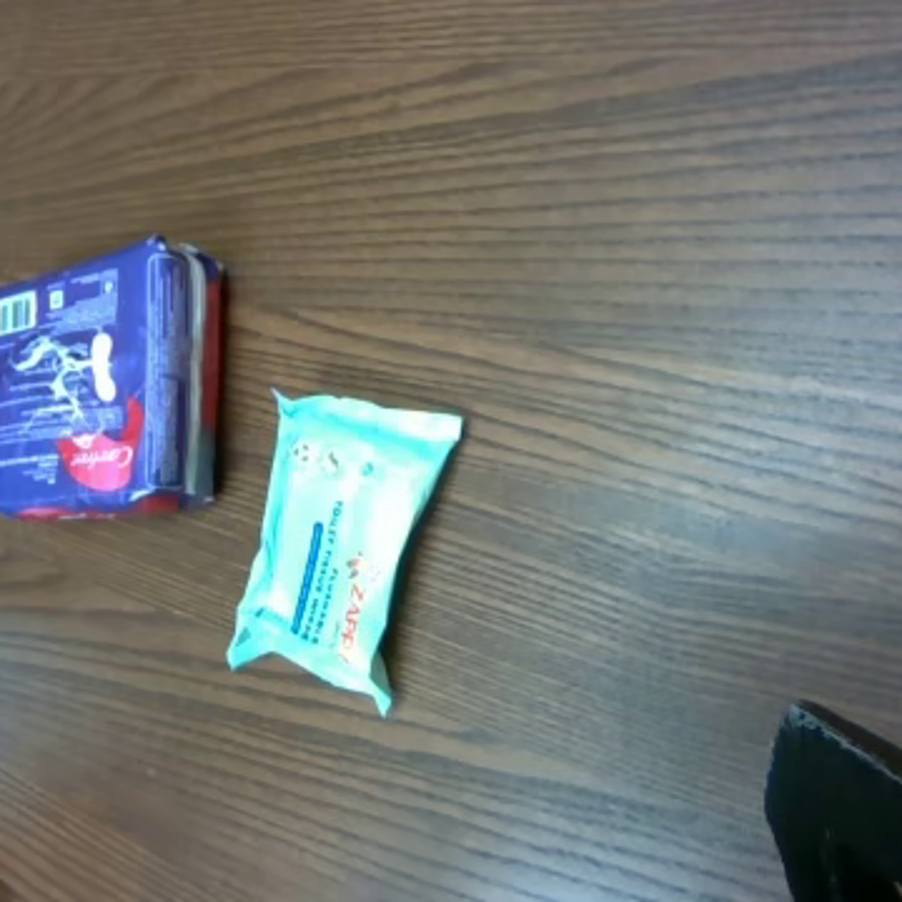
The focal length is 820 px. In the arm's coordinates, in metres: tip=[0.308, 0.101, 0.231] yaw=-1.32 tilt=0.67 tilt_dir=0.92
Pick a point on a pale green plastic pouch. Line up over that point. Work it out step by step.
Pale green plastic pouch: at (359, 459)
Spot straight below the gripper: (653, 584)
Gap right in the picture: about -0.114 m
Gap up in the picture: about 0.049 m
Picture right, in the arm's axes = (cos(yaw), sin(yaw)) = (cos(-1.32), sin(-1.32)) = (0.248, -0.969)
Picture up, in the arm's axes = (-sin(yaw), cos(yaw)) = (0.969, 0.248)
Move = gap right * picture right + gap up * picture up = -0.114 * (0.248, -0.969) + 0.049 * (0.969, 0.248) = (0.019, 0.123) m
Goal = tip + move = (0.308, 0.101) + (0.019, 0.123) = (0.327, 0.224) m
Length of the move = sqrt(0.019^2 + 0.123^2) = 0.124 m
Lined up already (within 0.02 m)? 0.124 >= 0.02, so no
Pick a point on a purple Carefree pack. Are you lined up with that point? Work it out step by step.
Purple Carefree pack: at (103, 329)
Spot straight below the gripper: (653, 584)
Gap right in the picture: about -0.234 m
Gap up in the picture: about 0.111 m
Picture right, in the arm's axes = (cos(yaw), sin(yaw)) = (cos(-1.32), sin(-1.32)) = (0.248, -0.969)
Picture up, in the arm's axes = (-sin(yaw), cos(yaw)) = (0.969, 0.248)
Move = gap right * picture right + gap up * picture up = -0.234 * (0.248, -0.969) + 0.111 * (0.969, 0.248) = (0.050, 0.254) m
Goal = tip + move = (0.308, 0.101) + (0.050, 0.254) = (0.358, 0.355) m
Length of the move = sqrt(0.050^2 + 0.254^2) = 0.259 m
Lined up (within 0.02 m)? 0.259 >= 0.02, so no
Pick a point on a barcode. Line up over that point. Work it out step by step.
Barcode: at (13, 309)
Spot straight below the gripper: (653, 584)
Gap right in the picture: about -0.298 m
Gap up in the picture: about 0.128 m
Picture right, in the arm's axes = (cos(yaw), sin(yaw)) = (cos(-1.32), sin(-1.32)) = (0.248, -0.969)
Picture up, in the arm's axes = (-sin(yaw), cos(yaw)) = (0.969, 0.248)
Move = gap right * picture right + gap up * picture up = -0.298 * (0.248, -0.969) + 0.128 * (0.969, 0.248) = (0.050, 0.321) m
Goal = tip + move = (0.308, 0.101) + (0.050, 0.321) = (0.358, 0.422) m
Length of the move = sqrt(0.050^2 + 0.321^2) = 0.325 m
Lined up already (within 0.02 m)? 0.325 >= 0.02, so no
